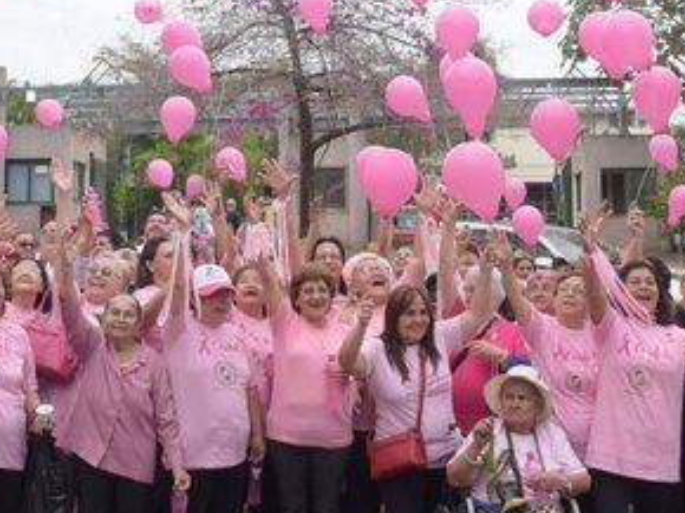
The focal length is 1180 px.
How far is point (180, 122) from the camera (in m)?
7.51
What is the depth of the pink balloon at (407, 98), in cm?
702.3
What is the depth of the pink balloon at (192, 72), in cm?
689.1
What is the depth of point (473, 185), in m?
4.95
